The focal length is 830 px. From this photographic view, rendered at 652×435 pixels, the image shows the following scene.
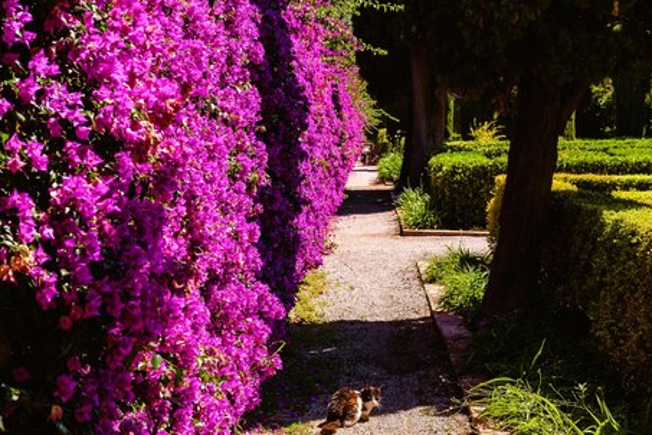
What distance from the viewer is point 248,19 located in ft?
17.8

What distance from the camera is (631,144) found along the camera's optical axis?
61.1 ft

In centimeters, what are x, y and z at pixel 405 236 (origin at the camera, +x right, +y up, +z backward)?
(133, -33, -1405)

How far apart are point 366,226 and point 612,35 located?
894 centimetres

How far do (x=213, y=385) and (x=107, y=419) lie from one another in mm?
1346

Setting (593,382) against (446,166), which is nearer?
(593,382)

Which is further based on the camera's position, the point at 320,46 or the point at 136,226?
the point at 320,46

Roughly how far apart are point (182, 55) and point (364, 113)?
59.6ft

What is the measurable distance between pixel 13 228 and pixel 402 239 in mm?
11834

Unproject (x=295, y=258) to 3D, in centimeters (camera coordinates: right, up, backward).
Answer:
(-25, -34, -692)

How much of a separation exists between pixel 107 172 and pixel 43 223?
38 cm

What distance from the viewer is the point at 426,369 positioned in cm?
710

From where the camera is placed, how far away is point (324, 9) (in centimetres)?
855

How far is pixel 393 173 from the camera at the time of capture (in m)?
25.7

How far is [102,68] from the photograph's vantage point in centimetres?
245

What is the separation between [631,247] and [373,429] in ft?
7.18

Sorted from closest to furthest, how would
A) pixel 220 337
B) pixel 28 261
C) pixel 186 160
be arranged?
pixel 28 261 < pixel 186 160 < pixel 220 337

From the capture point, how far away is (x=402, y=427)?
5819 millimetres

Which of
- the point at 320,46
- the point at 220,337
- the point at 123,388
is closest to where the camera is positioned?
the point at 123,388

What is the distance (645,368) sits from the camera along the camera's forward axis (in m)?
5.39

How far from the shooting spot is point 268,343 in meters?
6.14

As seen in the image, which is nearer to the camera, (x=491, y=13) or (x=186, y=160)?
(x=186, y=160)

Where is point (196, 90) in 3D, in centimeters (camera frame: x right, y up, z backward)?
(-59, 58, -380)
